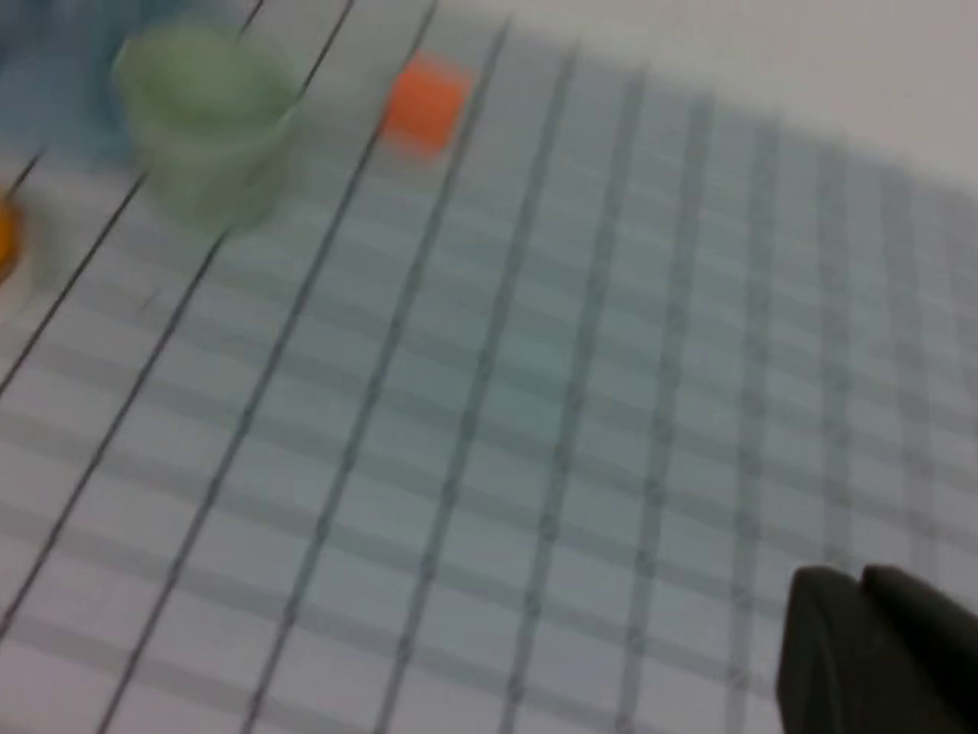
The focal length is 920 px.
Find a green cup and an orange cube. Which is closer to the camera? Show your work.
Green cup: pixel (208, 103), depth ≈ 46.6 cm
Orange cube: pixel (430, 92), depth ≈ 52.2 cm
Depths: 46.6 < 52.2
Answer: green cup
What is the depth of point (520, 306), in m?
0.50
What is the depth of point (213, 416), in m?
0.41
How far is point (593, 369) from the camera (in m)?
0.49
